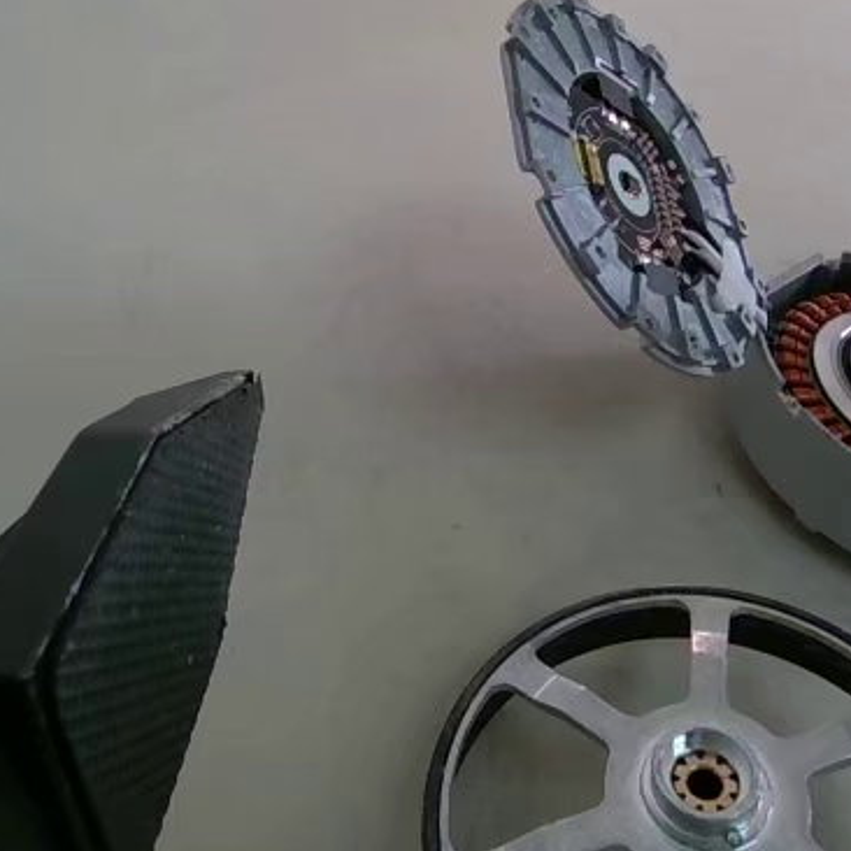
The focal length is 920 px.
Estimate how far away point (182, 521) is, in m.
0.078
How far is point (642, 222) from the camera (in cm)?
20.7
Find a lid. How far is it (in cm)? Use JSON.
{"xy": [638, 205], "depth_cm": 21.0}
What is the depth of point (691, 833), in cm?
12.6
